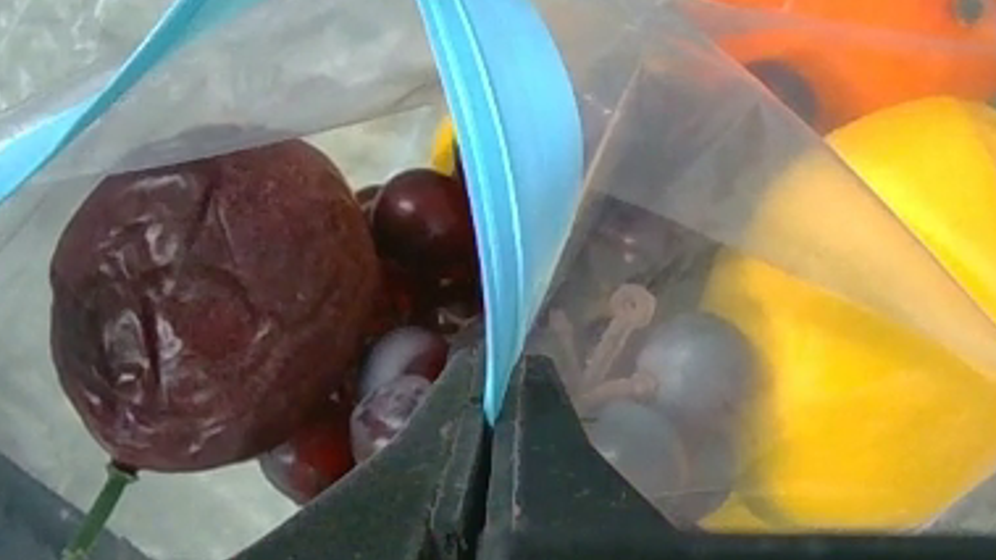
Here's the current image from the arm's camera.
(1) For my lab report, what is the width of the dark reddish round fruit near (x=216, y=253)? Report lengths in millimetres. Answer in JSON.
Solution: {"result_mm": 57}
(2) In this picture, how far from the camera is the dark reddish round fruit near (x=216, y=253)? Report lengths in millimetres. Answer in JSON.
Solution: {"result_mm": 193}
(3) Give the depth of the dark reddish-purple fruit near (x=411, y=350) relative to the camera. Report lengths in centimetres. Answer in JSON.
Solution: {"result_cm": 20.5}
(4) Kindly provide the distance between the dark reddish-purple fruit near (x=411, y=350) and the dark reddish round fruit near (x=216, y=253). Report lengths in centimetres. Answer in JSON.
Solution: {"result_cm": 3.8}
